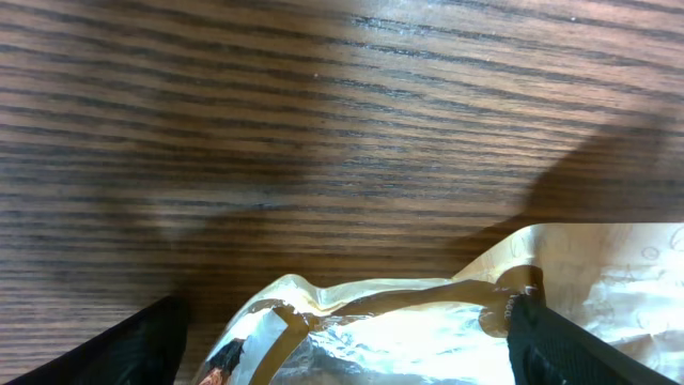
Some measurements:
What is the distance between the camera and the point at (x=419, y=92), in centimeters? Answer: Estimated at 7.8 cm.
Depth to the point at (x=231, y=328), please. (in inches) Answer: Depth: 3.6 in.
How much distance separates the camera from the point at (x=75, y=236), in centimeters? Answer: The camera is 8.2 cm from the point at (x=75, y=236).
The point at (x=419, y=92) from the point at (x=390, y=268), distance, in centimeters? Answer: Approximately 4.9 cm.
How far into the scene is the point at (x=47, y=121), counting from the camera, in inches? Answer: Its depth is about 2.8 in.
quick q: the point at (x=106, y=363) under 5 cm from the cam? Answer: No
